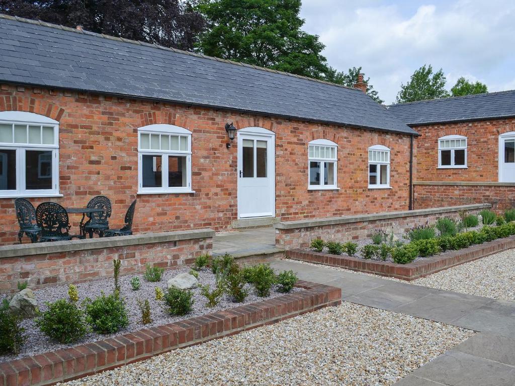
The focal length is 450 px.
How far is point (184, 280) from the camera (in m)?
5.715
